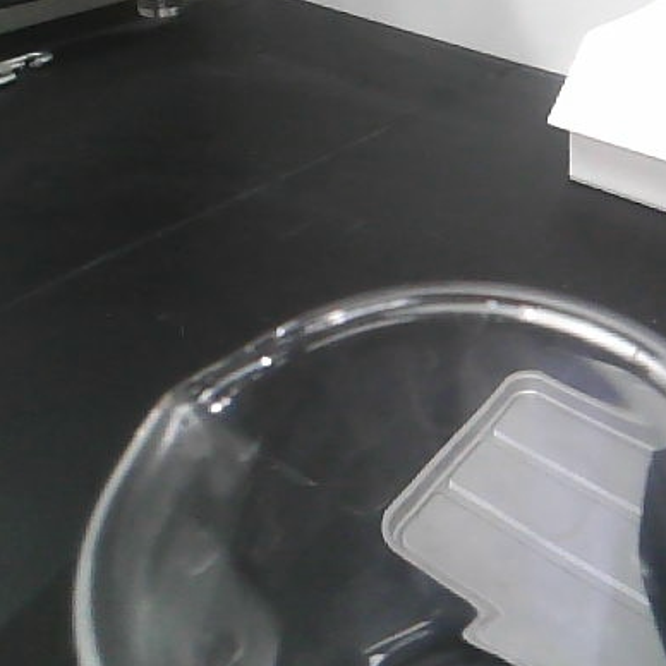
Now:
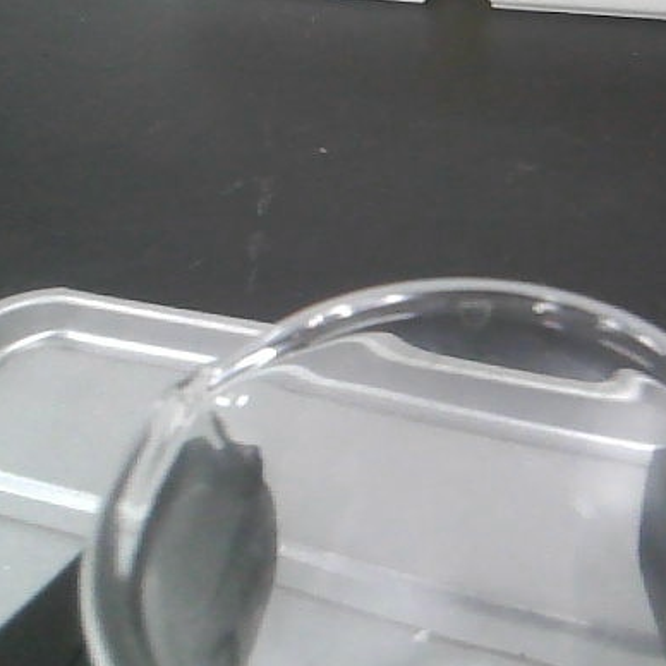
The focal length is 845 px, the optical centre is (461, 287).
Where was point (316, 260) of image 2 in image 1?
hidden
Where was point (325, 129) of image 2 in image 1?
[654, 308]
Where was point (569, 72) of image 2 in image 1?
out of view
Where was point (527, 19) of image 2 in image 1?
out of view
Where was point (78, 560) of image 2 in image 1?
on the gripper
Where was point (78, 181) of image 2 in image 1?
hidden
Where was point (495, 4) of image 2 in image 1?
out of view
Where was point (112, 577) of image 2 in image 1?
on the gripper
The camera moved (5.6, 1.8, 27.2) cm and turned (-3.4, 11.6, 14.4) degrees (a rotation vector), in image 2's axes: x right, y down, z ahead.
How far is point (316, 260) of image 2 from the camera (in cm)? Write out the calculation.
In image 1: hidden, so can't triangulate
Depth by eye ≈ 23.1 cm
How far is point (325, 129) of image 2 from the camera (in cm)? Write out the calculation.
In image 1: (654, 308)
Lens distortion: small
With the camera's turn undone = (654, 308) rotated by (3.4, -11.6, -14.4) degrees = (475, 232)
Shift in x = 475 - 325 = 150 px
Pixels from centre = 475 - 461 = 14 px
Depth = (focal length · move right - pixels from centre · move ahead) / shift = (845 · 5.6 - 14 · 27.2) / 150 = (4732 - 380.8) / 150 = 4351.2 / 150 = 29.0 cm
